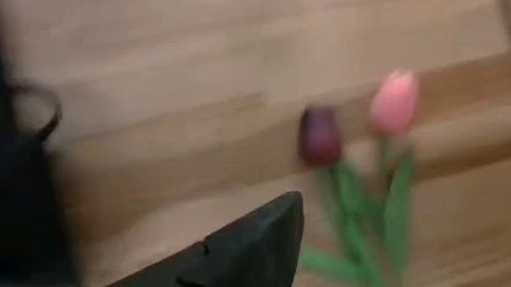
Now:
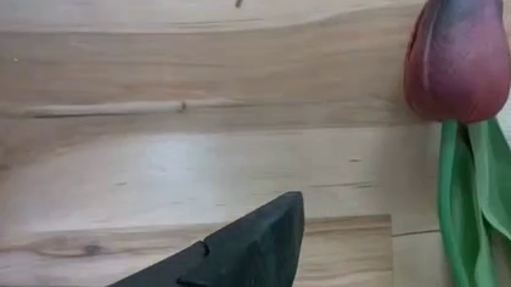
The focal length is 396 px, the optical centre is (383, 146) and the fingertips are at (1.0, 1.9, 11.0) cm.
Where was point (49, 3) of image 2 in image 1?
[136, 149]
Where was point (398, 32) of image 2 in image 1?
[291, 132]
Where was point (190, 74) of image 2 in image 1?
[202, 170]
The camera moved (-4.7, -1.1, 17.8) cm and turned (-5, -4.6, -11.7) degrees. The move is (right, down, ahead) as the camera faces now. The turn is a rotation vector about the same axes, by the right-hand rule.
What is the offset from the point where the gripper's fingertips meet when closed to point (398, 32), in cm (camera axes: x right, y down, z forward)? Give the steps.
In image 1: (291, 132)
Lens distortion: small
Corrected for the turn = (291, 132) rotated by (5, 4.6, 11.7) degrees = (331, 83)
Disparity in x = 331 - 398 = -67 px
Pixels from centre = 331 - 383 = -52 px
Depth = (focal length * move right - pixels from centre * move ahead) / disparity = (396 * (-4.7) - (-52) * 17.8) / (-67) = (-1861.2 - (-925.6)) / (-67) = -935.6 / (-67) = 14.0 cm
Right of the camera = (x - centre x) * depth / focal length = (398 - 383) * 14.0 / 396 = 0.5 cm
Down from the camera = (y - centre y) * depth / focal length = (32 - 146) * 14.0 / 396 = -4.0 cm
Offset = (right, down, depth) - fingertips = (0.5, -4.0, 14.0) - (1.0, 1.9, 11.0) = (-0.5, -5.9, 3.0) cm
Would closing now pinch that exact spot? no
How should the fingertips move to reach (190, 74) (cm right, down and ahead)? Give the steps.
In image 1: (202, 170)
Lens distortion: small
Corrected for the turn = (202, 170) rotated by (5, 4.6, 11.7) degrees = (241, 103)
Disparity in x = 241 - 190 = 51 px
Pixels from centre = 241 - 383 = -142 px
Depth = (focal length * move right - pixels from centre * move ahead) / disparity = (396 * (-4.7) - (-142) * 17.8) / 51 = (-1861.2 - (-2527.6)) / 51 = 666.4 / 51 = 13.1 cm
Right of the camera = (x - centre x) * depth / focal length = (190 - 383) * 13.1 / 396 = -6.4 cm
Down from the camera = (y - centre y) * depth / focal length = (74 - 146) * 13.1 / 396 = -2.4 cm
Offset = (right, down, depth) - fingertips = (-6.4, -2.4, 13.1) - (1.0, 1.9, 11.0) = (-7.4, -4.3, 2.1) cm
Would closing now pinch that exact spot? no
